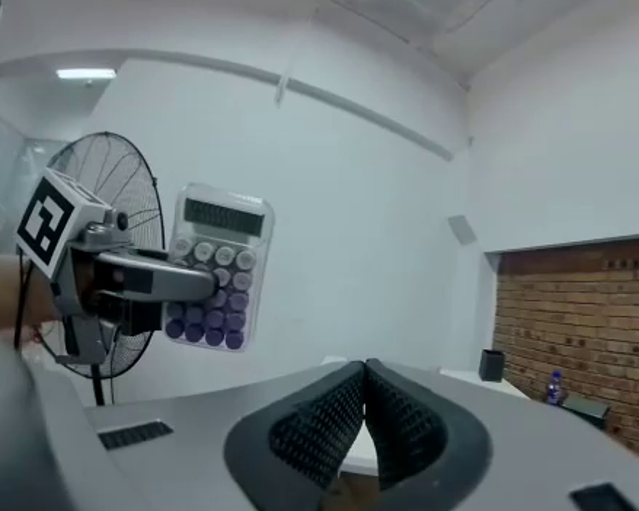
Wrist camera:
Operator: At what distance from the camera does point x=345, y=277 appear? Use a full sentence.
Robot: Looking through the camera, point x=345, y=277 is about 50.2 in away.
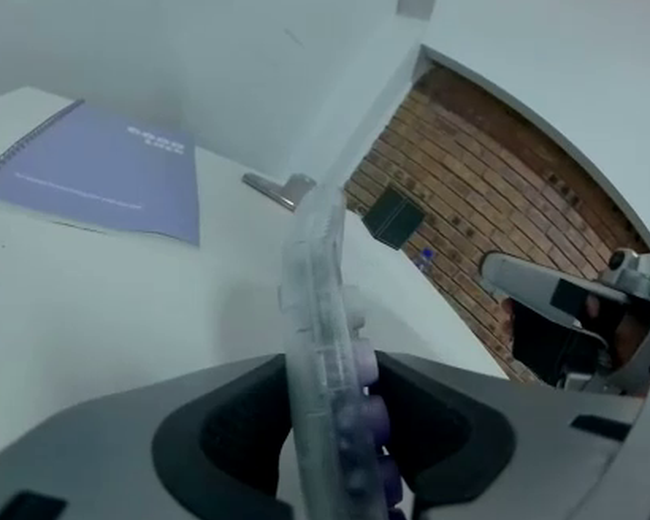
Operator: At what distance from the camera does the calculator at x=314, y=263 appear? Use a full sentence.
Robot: Looking through the camera, the calculator at x=314, y=263 is about 3.5 in away.
